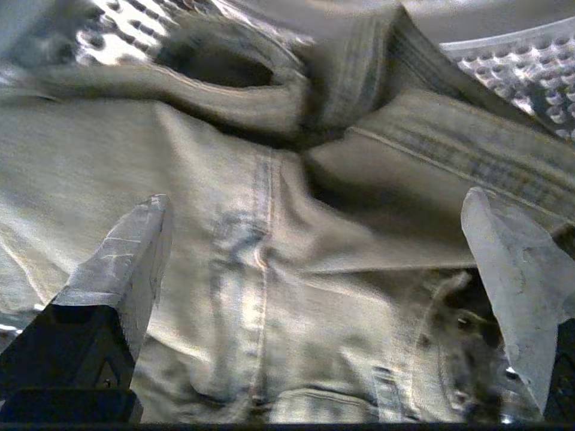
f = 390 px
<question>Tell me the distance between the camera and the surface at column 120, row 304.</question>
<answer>7.9 cm.</answer>
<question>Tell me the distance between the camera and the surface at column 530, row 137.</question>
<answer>17.7 cm.</answer>
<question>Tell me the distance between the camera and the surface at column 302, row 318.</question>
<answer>24.3 cm.</answer>
